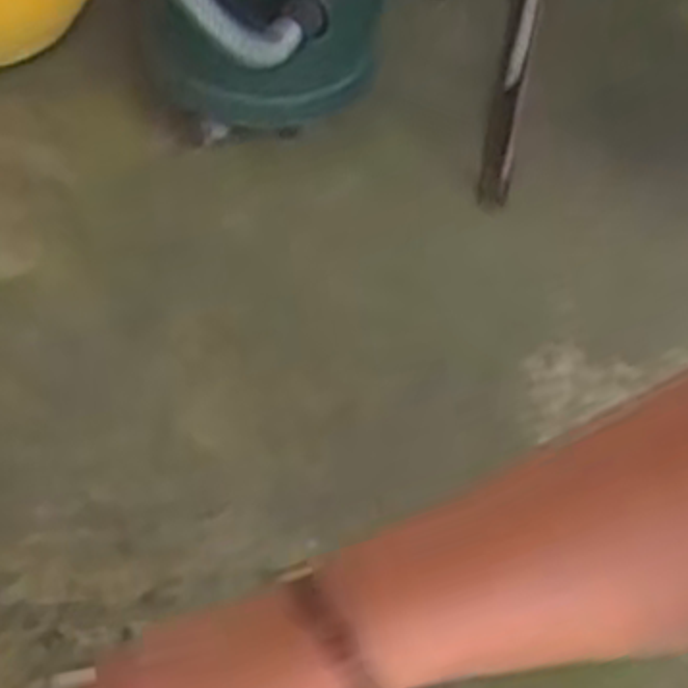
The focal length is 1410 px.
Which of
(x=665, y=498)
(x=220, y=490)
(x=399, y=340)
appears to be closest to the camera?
(x=665, y=498)

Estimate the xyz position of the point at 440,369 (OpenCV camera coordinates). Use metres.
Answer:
(0.126, 0.034, 1.889)

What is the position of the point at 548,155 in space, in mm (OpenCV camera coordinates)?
(288, -268, 2051)

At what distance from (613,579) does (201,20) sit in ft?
4.236

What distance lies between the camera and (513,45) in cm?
222.0

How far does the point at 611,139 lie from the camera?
2103 millimetres

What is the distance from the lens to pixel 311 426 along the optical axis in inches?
69.35

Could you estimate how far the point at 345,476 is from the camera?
170.4cm

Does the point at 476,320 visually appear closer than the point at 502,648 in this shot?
No

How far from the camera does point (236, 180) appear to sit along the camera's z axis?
6.367 ft

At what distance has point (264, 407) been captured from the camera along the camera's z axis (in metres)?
1.767

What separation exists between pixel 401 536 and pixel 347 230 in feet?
5.122

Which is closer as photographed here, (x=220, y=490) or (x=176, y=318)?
(x=220, y=490)

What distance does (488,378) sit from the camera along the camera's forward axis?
1898 millimetres

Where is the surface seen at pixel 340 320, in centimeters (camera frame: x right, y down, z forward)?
(-0.7, -3.3, 203.5)

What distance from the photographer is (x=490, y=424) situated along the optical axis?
1.797m

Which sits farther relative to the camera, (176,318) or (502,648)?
(176,318)

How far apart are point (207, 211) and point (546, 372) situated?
502 millimetres

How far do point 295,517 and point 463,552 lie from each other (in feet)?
3.744

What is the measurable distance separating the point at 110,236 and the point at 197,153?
16.3 centimetres

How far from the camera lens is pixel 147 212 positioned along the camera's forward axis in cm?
188.0

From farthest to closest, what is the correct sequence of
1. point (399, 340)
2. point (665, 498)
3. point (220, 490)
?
point (399, 340)
point (220, 490)
point (665, 498)

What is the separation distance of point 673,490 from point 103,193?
1.423m
